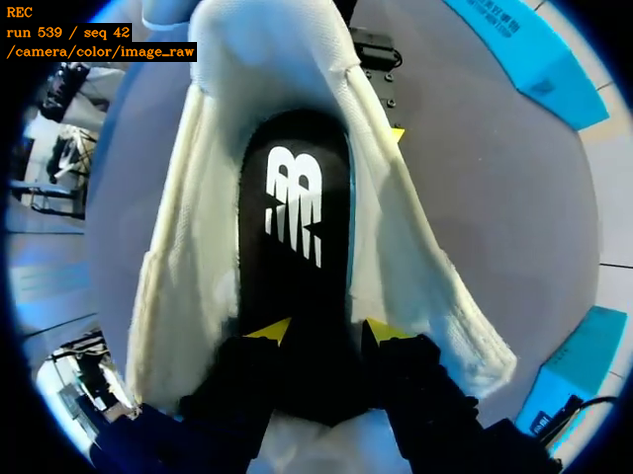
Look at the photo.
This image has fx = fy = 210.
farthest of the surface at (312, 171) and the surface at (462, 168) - the surface at (462, 168)
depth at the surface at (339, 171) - 99 millimetres
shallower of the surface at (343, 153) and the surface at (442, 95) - the surface at (343, 153)
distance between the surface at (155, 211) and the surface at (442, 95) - 285 millimetres
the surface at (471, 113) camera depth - 139 millimetres
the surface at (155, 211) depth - 136 millimetres
